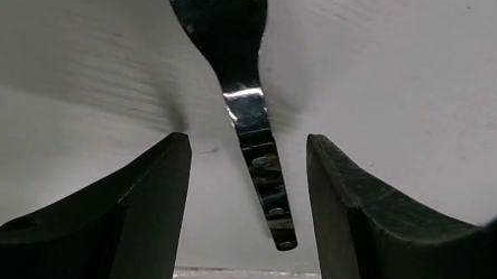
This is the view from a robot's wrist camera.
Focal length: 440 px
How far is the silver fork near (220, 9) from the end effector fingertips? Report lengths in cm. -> roughly 5.5cm
